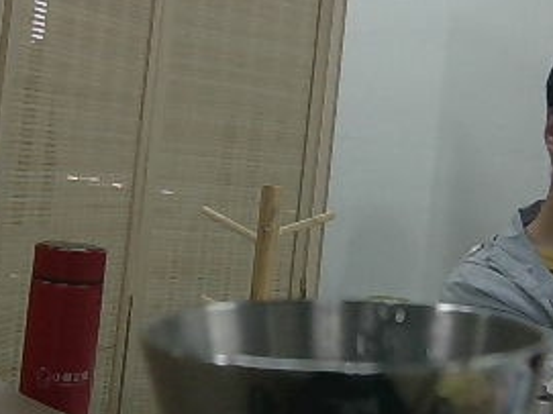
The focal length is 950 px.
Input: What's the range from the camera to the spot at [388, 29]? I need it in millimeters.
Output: About 2803 mm
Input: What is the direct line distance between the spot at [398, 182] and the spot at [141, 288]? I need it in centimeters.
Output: About 118 cm
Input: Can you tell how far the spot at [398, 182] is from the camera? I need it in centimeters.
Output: About 276 cm
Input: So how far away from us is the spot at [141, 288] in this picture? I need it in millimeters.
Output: About 1767 mm
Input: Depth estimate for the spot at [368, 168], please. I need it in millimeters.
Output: About 2825 mm
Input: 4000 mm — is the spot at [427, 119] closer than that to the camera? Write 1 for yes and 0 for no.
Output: 1
